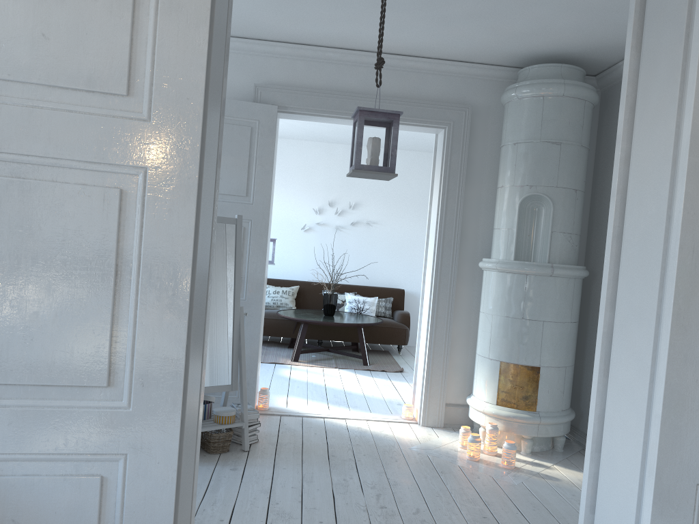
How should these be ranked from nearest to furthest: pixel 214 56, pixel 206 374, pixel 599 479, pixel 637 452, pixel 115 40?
pixel 115 40 < pixel 214 56 < pixel 637 452 < pixel 599 479 < pixel 206 374

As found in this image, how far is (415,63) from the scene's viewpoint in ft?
15.0

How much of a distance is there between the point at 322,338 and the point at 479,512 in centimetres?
463

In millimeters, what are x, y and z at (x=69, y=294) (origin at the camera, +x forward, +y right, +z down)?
(1469, -678, 52)

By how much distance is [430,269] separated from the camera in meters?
4.77

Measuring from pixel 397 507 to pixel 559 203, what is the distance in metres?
2.32

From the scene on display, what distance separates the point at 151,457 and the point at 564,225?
3.43 metres

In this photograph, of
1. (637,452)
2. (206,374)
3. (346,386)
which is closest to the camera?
(637,452)

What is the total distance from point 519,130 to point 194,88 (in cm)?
324

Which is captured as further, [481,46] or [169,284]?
[481,46]

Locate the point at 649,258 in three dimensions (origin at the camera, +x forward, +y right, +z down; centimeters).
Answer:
(176, 87, -4)

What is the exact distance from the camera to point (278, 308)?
812 cm

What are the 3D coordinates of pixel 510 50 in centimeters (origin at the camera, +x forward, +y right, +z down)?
(424, 113, -156)

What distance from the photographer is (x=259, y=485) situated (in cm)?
331

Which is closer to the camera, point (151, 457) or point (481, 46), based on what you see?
point (151, 457)

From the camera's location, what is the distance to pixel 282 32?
168 inches

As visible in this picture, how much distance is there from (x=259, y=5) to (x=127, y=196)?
2.76m

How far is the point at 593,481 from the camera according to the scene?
6.57ft

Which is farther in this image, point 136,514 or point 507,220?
point 507,220

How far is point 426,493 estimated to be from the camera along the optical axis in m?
3.39

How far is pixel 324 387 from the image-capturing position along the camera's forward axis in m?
5.75

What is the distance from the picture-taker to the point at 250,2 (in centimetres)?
377

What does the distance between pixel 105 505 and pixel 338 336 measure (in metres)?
6.21
